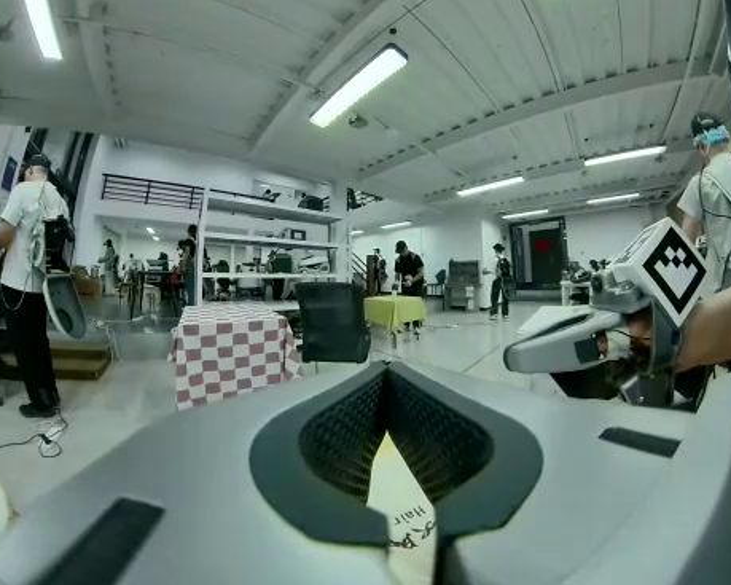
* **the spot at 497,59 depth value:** 1.30 meters
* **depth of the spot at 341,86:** 1.52 meters
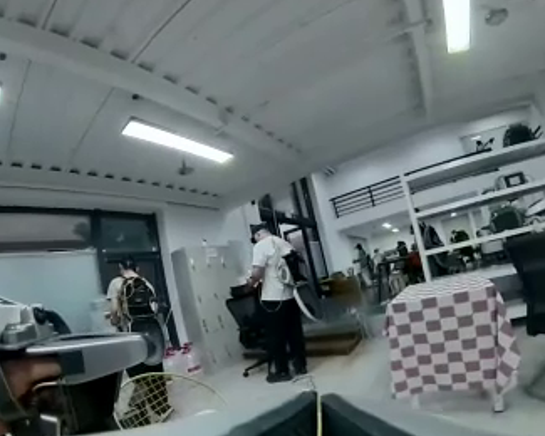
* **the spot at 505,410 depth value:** 0.78 meters
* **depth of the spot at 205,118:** 2.43 meters
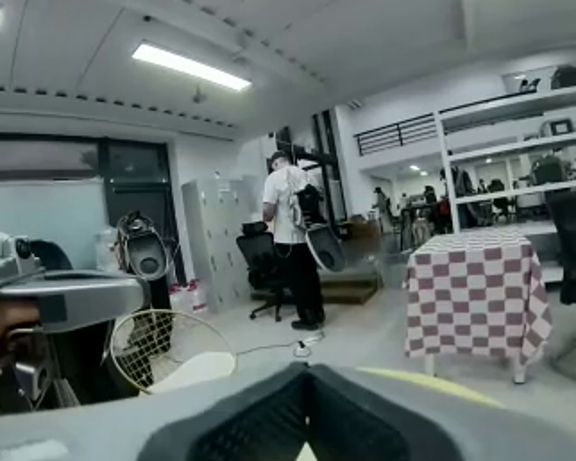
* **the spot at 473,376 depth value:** 1.23 meters
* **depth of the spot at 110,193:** 3.27 meters
